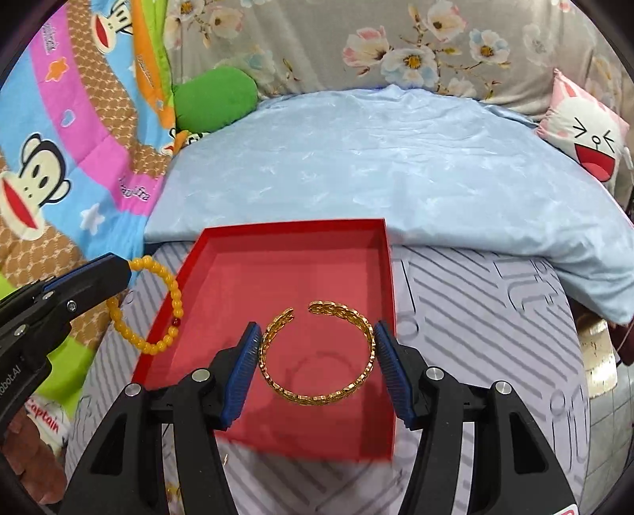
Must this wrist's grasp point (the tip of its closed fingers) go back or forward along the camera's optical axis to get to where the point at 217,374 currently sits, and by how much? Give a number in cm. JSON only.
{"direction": "back", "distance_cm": 5.0}

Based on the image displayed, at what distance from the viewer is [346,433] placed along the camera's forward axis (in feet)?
0.559

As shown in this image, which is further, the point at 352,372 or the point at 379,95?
the point at 379,95

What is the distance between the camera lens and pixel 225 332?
255mm

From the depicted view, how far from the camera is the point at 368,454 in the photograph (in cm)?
15.4

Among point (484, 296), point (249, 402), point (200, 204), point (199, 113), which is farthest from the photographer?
point (199, 113)

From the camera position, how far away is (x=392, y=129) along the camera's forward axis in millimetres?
493

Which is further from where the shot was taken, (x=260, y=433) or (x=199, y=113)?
(x=199, y=113)

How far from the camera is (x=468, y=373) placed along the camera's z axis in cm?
18.3

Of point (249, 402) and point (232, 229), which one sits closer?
point (249, 402)

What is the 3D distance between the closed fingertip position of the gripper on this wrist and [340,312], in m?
0.019

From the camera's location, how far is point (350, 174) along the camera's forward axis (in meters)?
0.370

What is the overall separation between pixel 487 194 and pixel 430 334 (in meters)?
0.251

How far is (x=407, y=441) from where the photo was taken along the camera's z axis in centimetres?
15.6

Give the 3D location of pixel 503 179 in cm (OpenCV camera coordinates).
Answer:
(33.2, -15.7, 32.8)

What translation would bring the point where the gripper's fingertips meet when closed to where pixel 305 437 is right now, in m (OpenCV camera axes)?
(-0.012, 0.108, 0.043)

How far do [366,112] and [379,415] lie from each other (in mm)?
726

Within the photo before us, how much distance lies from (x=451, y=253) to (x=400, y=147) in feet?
0.852

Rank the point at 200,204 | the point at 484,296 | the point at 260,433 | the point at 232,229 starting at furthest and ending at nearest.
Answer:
the point at 200,204 > the point at 232,229 > the point at 484,296 > the point at 260,433

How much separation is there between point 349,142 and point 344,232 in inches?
10.67

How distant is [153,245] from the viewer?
15.28 inches

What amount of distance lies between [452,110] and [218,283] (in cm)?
81.9

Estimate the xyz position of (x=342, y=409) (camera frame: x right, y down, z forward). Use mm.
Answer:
(21, 123, 186)

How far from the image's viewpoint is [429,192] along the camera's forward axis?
314 millimetres

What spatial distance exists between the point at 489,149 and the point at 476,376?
50.2 cm

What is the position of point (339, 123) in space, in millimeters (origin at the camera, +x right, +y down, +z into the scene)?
(55, -370, 556)

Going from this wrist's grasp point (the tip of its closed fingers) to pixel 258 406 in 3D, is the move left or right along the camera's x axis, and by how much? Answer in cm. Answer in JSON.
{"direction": "left", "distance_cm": 5.6}
